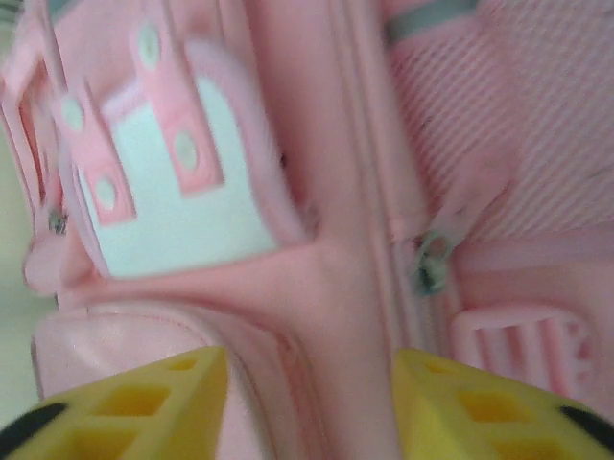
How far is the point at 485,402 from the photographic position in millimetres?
71

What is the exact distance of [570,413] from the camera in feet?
0.202

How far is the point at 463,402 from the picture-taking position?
0.069 metres

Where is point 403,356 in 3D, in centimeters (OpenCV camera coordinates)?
(2.2, 2.9, 8.6)

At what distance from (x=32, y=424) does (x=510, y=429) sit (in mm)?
75

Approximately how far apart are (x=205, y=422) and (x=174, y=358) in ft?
0.049

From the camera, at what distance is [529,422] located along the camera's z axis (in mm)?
61

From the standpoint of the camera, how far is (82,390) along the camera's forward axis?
2.69 inches

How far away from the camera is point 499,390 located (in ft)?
0.230

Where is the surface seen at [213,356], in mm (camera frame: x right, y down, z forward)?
(-20, 28, 83)

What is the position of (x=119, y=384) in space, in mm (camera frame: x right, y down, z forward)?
(-35, 29, 71)

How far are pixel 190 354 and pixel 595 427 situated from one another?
7.6 centimetres

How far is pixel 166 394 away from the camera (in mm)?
69

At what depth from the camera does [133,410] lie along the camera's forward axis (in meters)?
0.072

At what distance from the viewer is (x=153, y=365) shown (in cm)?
7.9

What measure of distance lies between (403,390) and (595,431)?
0.036 m
